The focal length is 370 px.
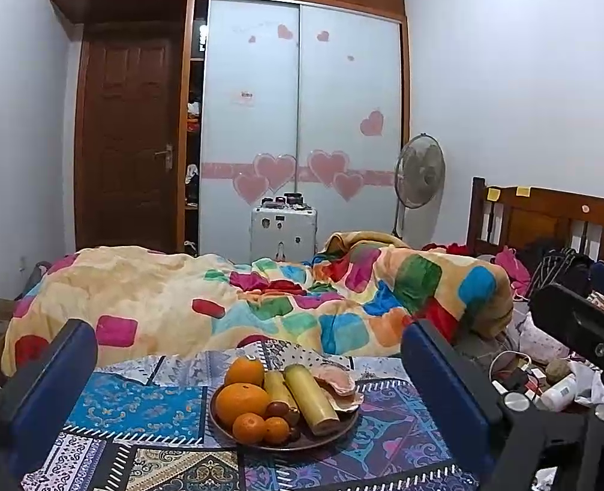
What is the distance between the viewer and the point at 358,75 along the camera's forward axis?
2.298 meters

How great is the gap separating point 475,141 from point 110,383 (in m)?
1.964

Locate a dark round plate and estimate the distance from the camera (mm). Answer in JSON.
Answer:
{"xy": [327, 438], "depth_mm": 397}

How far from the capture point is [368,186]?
2.466 meters

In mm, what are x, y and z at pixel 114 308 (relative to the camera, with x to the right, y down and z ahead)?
(-424, 151, 763)

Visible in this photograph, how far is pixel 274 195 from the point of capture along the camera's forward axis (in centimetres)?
232.4

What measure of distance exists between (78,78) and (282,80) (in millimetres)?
1648

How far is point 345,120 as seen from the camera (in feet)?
7.679

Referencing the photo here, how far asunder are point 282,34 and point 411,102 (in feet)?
3.318

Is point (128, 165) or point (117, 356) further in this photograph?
point (128, 165)

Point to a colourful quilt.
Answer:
(249,299)

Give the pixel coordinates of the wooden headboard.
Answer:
(597, 227)

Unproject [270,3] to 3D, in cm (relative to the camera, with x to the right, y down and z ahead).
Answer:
(-16.3, -159.2, 205.8)

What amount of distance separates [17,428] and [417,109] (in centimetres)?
262.9

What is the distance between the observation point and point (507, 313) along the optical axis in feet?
2.913

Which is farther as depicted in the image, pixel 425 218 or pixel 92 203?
pixel 92 203

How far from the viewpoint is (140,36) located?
7.693 feet

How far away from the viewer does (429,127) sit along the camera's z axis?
7.338 feet

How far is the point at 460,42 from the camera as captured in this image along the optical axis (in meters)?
1.775

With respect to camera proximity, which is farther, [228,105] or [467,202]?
[228,105]
